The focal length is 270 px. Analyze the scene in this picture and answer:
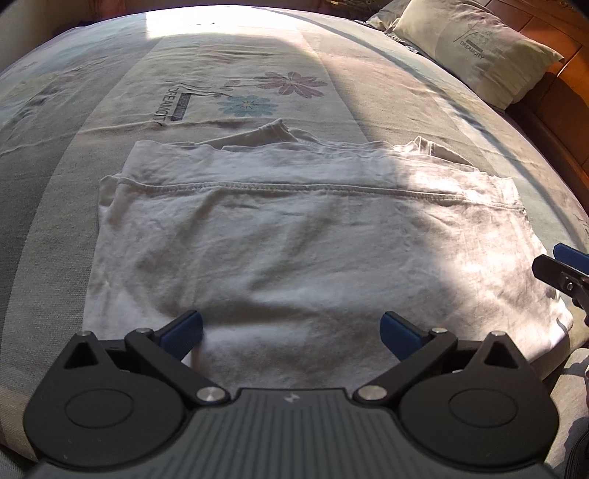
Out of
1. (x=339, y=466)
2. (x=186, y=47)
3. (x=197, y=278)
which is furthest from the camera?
(x=186, y=47)

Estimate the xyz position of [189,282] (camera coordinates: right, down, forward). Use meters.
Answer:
(-0.059, 0.022, 0.148)

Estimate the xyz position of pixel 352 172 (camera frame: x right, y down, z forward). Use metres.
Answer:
(0.052, -0.063, 0.231)

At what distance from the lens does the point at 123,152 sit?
0.21m

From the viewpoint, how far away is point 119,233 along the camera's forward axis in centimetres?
15.6

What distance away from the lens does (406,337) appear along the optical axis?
0.10m

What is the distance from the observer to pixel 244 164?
8.43 inches

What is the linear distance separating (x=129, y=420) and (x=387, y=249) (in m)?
0.18

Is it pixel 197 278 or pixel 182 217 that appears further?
pixel 182 217

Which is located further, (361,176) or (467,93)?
(467,93)

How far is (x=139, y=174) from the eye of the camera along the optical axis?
19.0 cm

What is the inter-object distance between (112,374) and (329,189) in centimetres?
19.0

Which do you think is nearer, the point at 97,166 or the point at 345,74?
the point at 97,166

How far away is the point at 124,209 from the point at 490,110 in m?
0.86

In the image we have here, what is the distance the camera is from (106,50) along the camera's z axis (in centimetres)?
37.6

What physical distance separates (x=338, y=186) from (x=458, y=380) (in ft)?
0.58

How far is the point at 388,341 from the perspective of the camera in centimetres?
12.0

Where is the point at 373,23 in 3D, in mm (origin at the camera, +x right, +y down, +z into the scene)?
(407, -1130, 1004)

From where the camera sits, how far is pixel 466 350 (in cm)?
7.7

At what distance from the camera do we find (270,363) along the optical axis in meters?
0.13

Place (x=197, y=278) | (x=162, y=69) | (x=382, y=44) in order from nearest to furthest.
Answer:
(x=197, y=278)
(x=162, y=69)
(x=382, y=44)

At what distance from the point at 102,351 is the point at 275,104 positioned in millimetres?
304

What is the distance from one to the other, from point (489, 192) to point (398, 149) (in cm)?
12.8
